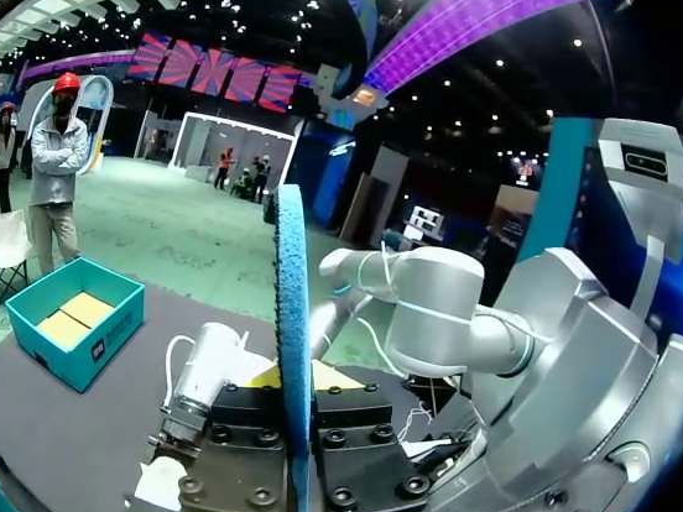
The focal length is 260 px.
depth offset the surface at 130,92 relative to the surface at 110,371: 12.8 feet.
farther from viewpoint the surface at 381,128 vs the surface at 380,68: The surface at 381,128.
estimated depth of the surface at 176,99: 17.2 feet.
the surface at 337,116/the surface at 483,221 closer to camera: The surface at 483,221.
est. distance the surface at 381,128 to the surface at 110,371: 22.2 feet.
